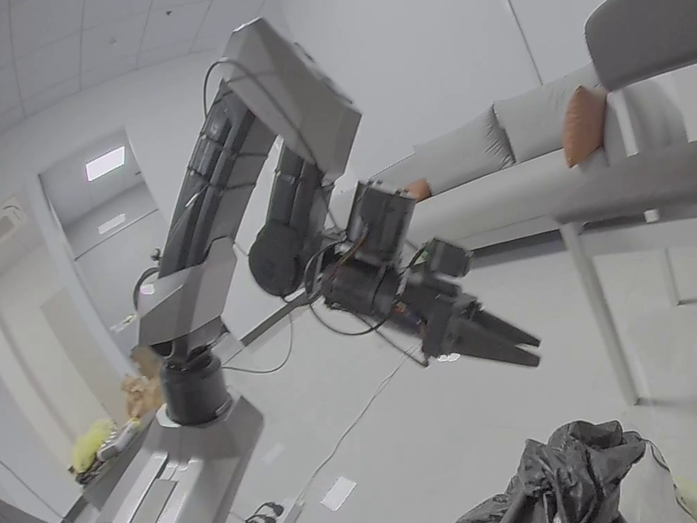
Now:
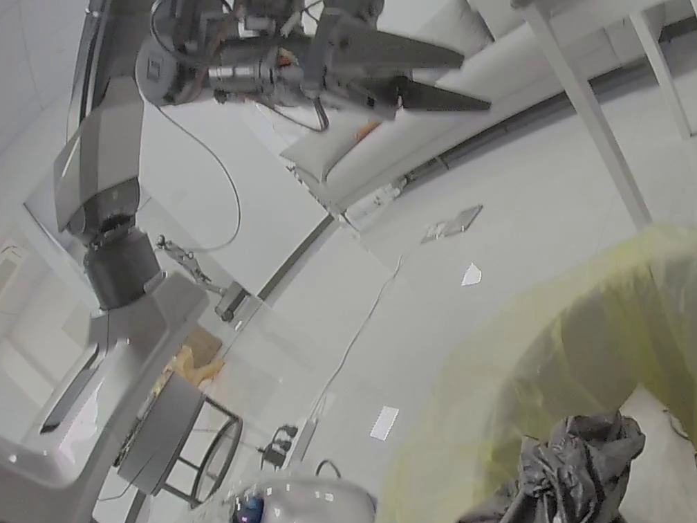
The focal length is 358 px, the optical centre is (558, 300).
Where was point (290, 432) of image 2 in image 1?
[276, 510]
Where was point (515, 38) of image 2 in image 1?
[535, 172]
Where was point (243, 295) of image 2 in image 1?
[224, 335]
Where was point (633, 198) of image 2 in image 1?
[623, 373]
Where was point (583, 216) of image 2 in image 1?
[578, 367]
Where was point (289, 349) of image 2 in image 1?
[272, 416]
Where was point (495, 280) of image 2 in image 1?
[493, 412]
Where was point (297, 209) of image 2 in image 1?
hidden
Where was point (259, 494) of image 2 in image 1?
out of view
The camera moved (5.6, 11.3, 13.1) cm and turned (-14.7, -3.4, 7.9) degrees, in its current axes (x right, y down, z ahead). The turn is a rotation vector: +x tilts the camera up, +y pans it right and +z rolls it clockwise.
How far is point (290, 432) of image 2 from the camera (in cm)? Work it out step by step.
Match in image 1: (276, 510)
Lens distortion: too large to triangulate
Estimated depth ≈ 78.1 cm
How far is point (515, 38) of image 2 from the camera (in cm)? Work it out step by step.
Match in image 1: (535, 172)
Lens distortion: too large to triangulate
Estimated depth ≈ 120.0 cm
